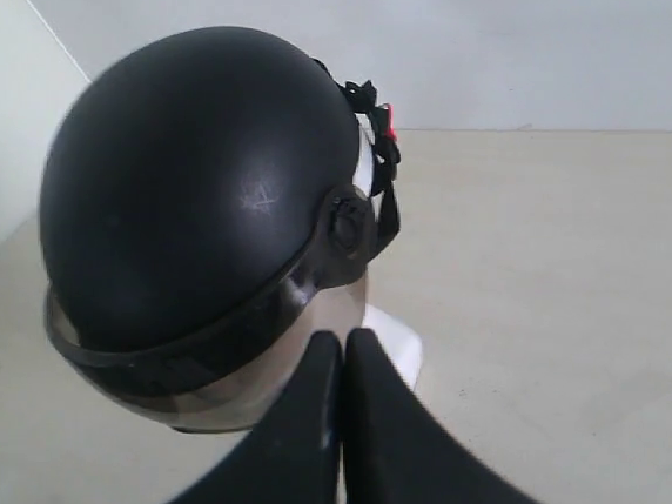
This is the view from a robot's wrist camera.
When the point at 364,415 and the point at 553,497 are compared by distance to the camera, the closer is the point at 364,415.
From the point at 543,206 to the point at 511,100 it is 162 millimetres.
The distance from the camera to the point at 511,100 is 763 millimetres.
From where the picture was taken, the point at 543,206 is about 697 millimetres away.
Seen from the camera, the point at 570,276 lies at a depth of 622 millimetres.
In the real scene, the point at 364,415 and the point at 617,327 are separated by 553 millimetres, point to point.
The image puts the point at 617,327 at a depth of 568 millimetres.
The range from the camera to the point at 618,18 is 613 millimetres.
